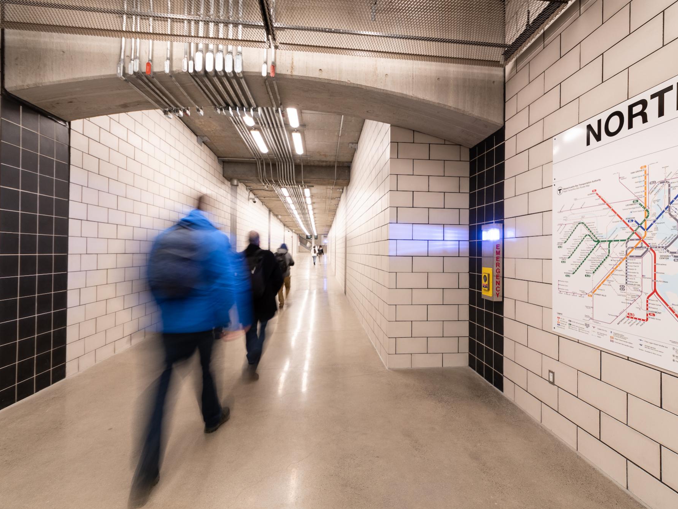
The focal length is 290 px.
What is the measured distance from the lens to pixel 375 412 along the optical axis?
2.29 meters

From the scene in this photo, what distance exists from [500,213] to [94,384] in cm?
410

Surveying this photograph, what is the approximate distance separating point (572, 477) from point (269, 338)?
3530 mm

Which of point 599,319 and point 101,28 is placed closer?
point 599,319

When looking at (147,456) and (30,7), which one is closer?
(147,456)

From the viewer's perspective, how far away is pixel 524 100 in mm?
2257

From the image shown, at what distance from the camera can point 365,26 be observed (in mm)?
2159

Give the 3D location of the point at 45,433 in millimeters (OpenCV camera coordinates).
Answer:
(-2014, 1237, 2129)

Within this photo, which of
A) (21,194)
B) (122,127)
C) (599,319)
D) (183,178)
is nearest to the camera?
(599,319)

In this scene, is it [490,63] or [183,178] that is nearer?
[490,63]

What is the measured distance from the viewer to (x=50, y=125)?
284cm

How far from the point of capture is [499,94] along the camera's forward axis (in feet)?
8.20

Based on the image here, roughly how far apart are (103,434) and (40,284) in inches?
62.0

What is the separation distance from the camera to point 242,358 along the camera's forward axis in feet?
11.4

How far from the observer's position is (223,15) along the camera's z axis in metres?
2.25

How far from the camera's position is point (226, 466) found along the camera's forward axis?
1770mm

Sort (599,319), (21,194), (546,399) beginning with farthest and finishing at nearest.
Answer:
(21,194), (546,399), (599,319)

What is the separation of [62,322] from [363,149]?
14.3 ft

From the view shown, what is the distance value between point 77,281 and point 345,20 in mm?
3551

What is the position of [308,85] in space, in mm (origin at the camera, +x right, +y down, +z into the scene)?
(-246, -1441, 2489)

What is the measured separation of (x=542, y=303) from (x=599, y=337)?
0.46 m

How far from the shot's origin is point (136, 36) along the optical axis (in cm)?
225

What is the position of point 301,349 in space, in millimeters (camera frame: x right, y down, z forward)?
(-461, 1220, 3771)
